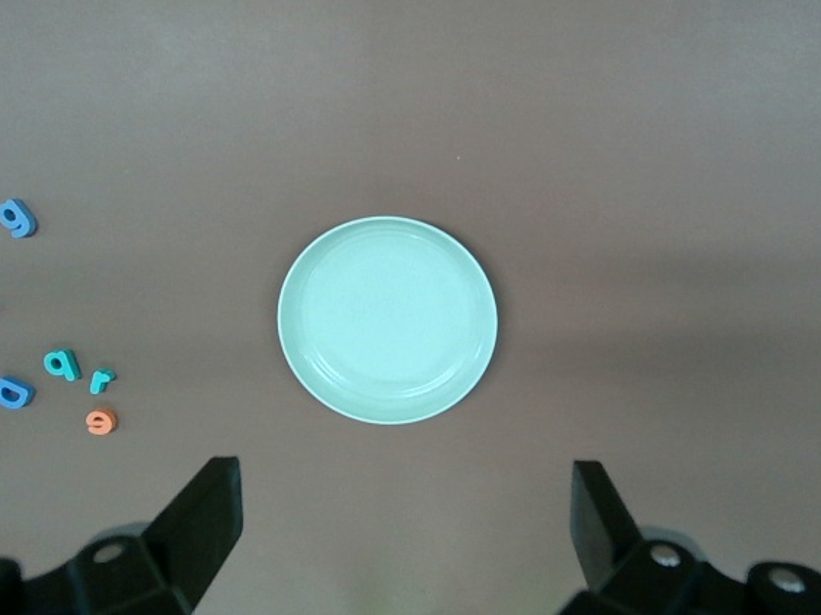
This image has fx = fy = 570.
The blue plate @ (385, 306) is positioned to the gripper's left.
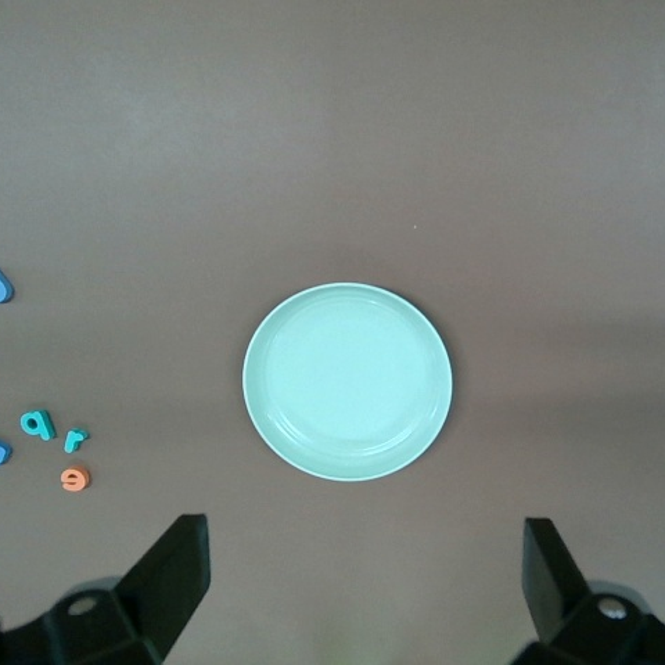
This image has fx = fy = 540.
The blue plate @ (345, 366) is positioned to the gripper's left.
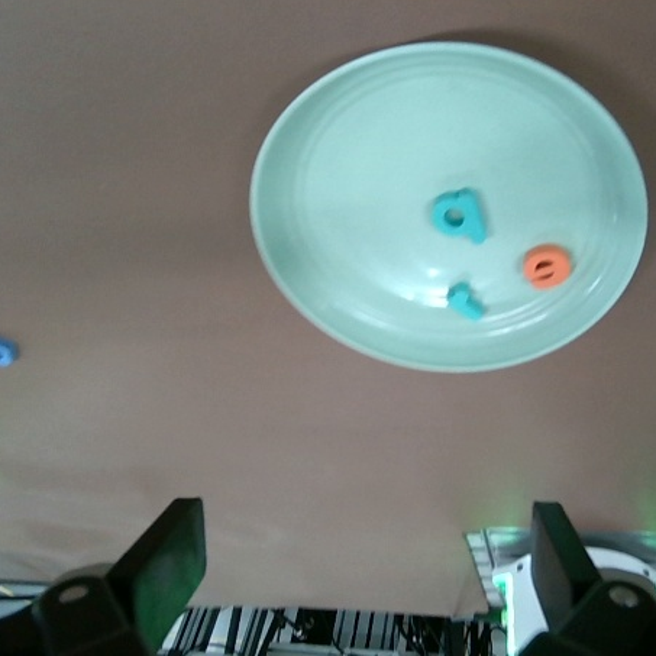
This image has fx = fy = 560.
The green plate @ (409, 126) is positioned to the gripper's right.
